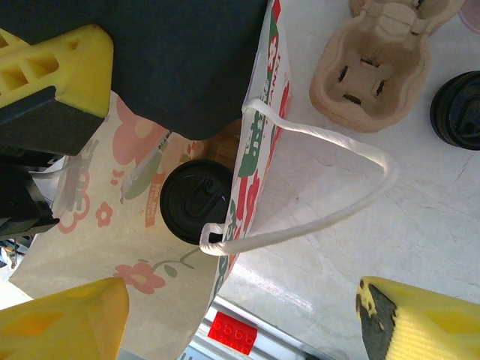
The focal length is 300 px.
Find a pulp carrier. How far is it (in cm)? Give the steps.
Pixel: (371, 71)
Endpoints: (336, 30), (426, 74)
Size in pixels = √((426 − 336)² + (74 − 30)²) = 100 px
Real size ≈ 10.3 cm
Depth = focal length × real size ÷ size in pixels = 300 × 10.3 ÷ 100 = 30.9 cm
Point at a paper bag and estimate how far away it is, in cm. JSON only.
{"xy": [90, 225], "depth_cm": 23.6}
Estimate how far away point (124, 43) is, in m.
0.133
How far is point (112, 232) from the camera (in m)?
0.260
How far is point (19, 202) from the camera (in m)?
0.138
